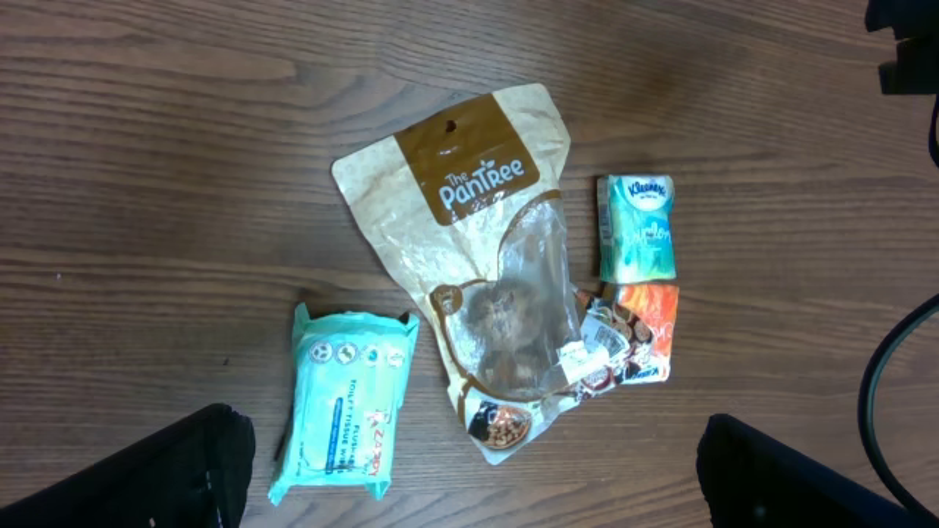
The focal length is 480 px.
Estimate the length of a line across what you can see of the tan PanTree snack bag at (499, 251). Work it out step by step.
True size ≈ 21.2 cm
Edges: (431, 116), (576, 404)
Size in the image = √((576 - 431)² + (404 - 116)²) = 322 px
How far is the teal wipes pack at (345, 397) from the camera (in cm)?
30.0
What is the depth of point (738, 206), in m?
0.386
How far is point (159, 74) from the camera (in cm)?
26.2
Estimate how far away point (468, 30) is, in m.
0.306
